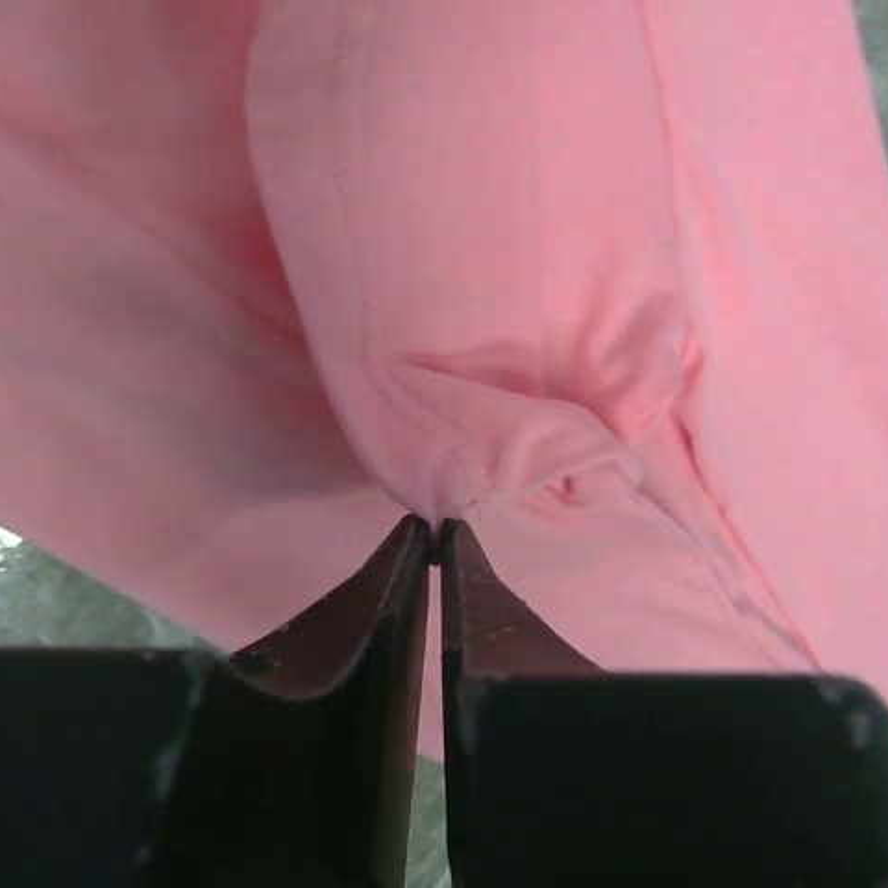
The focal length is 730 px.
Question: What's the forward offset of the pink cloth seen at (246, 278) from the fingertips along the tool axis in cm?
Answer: Around 3.4cm forward.

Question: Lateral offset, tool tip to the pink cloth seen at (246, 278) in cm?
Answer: 3.7cm left.

